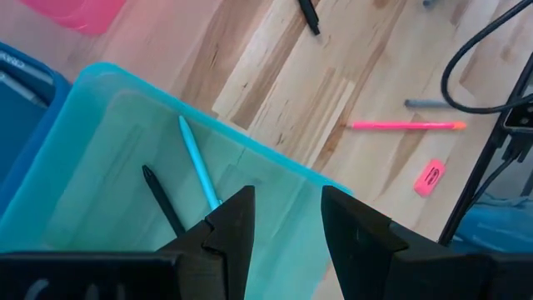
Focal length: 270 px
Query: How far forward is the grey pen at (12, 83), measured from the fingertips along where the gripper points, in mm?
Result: 138 millimetres
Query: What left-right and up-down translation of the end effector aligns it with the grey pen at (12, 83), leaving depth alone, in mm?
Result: Left by 230 millimetres, up by 32 millimetres
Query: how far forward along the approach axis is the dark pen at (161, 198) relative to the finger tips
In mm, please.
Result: 141 millimetres
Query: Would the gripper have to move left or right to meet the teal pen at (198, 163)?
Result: Left
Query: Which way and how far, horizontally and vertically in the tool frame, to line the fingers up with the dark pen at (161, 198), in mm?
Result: Left by 117 millimetres, down by 80 millimetres
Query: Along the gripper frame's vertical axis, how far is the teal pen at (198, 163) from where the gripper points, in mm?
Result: Down by 50 millimetres
